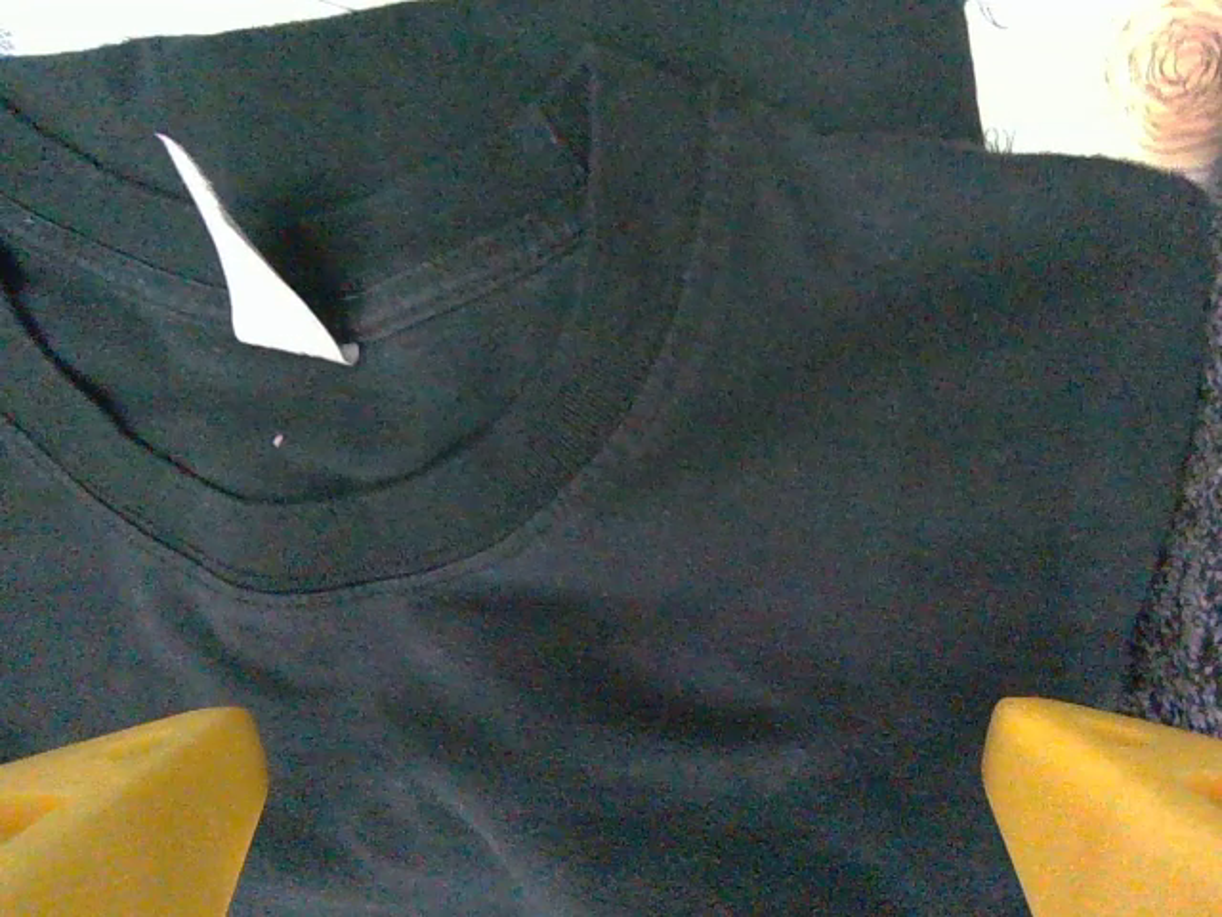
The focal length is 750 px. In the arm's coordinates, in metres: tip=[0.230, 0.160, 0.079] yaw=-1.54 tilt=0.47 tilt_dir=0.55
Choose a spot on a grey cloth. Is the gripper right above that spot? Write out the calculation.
Grey cloth: pixel (1184, 574)
Spot straight below the gripper: (698, 617)
Error right in the image ≈ 0.090 m
Error up in the image ≈ 0.011 m
Image right, in the arm's axes = (cos(yaw), sin(yaw)) = (cos(-1.54), sin(-1.54)) = (0.031, -1.000)
Image up, in the arm's axes = (-sin(yaw), cos(yaw)) = (1.000, 0.031)
Move = error right × image right + error up × image up = 0.090 × (0.031, -1.000) + 0.011 × (1.000, 0.031) = (0.014, -0.090) m
Goal = tip + move = (0.230, 0.160) + (0.014, -0.090) = (0.244, 0.070) m
Length of the move = √(0.014² + (-0.090)²) = 0.091 m
Lined up (within 0.02 m)? 0.091 ≥ 0.02, so no
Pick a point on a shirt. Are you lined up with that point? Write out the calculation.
Shirt: pixel (669, 574)
Spot straight below the gripper: (698, 617)
Error right in the image ≈ -0.006 m
Error up in the image ≈ 0.009 m
Image right, in the arm's axes = (cos(yaw), sin(yaw)) = (cos(-1.54), sin(-1.54)) = (0.031, -1.000)
Image up, in the arm's axes = (-sin(yaw), cos(yaw)) = (1.000, 0.031)
Move = error right × image right + error up × image up = -0.006 × (0.031, -1.000) + 0.009 × (1.000, 0.031) = (0.009, 0.006) m
Goal = tip + move = (0.230, 0.160) + (0.009, 0.006) = (0.239, 0.166) m
Length of the move = √(0.009² + 0.006²) = 0.011 m
Lined up (within 0.02 m)? 0.011 < 0.02, so yes
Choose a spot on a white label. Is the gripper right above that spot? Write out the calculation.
White label: pixel (249, 268)
Spot straight below the gripper: (698, 617)
Error right in the image ≈ -0.095 m
Error up in the image ≈ 0.076 m
Image right, in the arm's axes = (cos(yaw), sin(yaw)) = (cos(-1.54), sin(-1.54)) = (0.031, -1.000)
Image up, in the arm's axes = (-sin(yaw), cos(yaw)) = (1.000, 0.031)
Move = error right × image right + error up × image up = -0.095 × (0.031, -1.000) + 0.076 × (1.000, 0.031) = (0.073, 0.097) m
Goal = tip + move = (0.230, 0.160) + (0.073, 0.097) = (0.303, 0.257) m
Length of the move = √(0.073² + 0.097²) = 0.121 m
Lined up (within 0.02 m)? 0.121 ≥ 0.02, so no
